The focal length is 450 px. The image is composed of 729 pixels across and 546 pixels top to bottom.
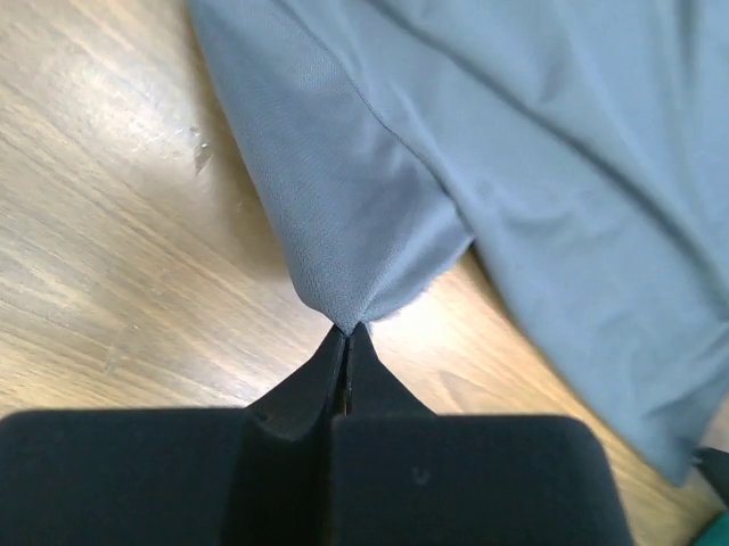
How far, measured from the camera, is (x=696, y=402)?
1.318ft

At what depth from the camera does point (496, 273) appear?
27.1 cm

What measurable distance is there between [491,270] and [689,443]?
30.0 cm

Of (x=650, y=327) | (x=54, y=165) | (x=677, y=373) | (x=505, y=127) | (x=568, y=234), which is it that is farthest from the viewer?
(x=677, y=373)

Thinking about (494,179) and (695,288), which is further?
(695,288)

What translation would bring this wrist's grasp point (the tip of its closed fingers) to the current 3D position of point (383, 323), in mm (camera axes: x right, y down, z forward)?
(15, 7, 104)

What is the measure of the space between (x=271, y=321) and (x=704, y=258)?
1.134 ft

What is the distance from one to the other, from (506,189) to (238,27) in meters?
0.164

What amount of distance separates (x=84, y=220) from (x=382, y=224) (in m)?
0.131

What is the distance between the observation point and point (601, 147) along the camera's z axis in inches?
11.15

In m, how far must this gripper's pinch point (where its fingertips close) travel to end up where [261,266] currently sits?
0.085

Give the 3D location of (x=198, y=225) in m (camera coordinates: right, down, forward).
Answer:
(-0.076, -0.024, 0.202)

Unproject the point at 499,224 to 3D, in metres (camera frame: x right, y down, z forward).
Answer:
(0.078, -0.032, 0.263)

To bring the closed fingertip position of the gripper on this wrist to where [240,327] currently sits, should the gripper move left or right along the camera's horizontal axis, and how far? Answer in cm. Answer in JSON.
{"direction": "left", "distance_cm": 5.6}

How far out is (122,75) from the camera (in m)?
0.179

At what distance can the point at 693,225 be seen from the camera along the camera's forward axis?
338mm

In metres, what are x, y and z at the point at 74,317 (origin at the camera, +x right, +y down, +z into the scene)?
(-0.124, 0.017, 0.187)

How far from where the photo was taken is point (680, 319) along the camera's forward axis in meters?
0.364

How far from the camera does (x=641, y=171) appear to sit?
0.301 meters

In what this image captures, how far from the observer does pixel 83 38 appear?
17.1 cm

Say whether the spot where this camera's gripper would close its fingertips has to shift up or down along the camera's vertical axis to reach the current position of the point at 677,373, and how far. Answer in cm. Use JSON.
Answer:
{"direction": "down", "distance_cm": 6.3}

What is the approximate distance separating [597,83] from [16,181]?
0.308 m

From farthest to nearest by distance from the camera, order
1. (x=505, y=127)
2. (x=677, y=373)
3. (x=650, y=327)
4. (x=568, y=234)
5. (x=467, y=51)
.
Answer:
(x=677, y=373) → (x=650, y=327) → (x=568, y=234) → (x=505, y=127) → (x=467, y=51)

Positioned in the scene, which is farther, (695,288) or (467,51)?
(695,288)

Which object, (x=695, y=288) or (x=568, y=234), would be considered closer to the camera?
(x=568, y=234)

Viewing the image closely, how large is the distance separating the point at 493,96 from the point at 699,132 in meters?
0.203

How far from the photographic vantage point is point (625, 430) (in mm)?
363
